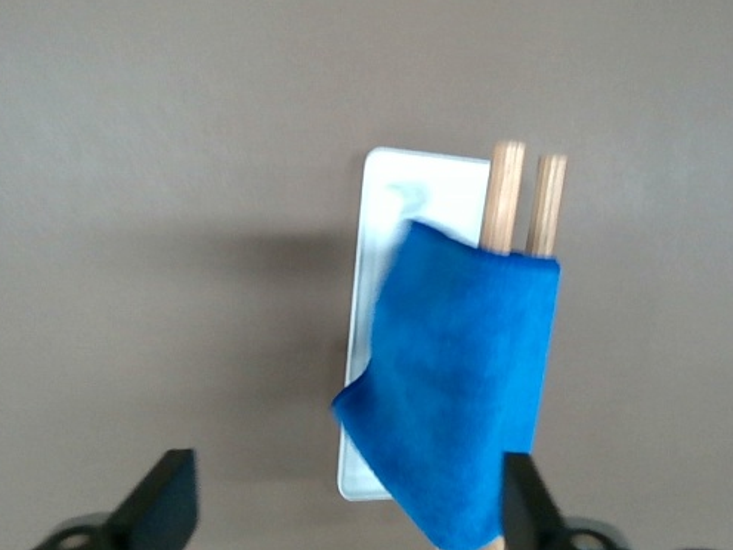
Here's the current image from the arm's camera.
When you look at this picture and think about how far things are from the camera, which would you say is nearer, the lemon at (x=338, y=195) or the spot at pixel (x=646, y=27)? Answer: I can't see the lemon here.
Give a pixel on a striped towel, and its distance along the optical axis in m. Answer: I don't see any striped towel in this image.
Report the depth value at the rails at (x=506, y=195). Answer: 0.264 m
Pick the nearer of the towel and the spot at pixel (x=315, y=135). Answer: the towel
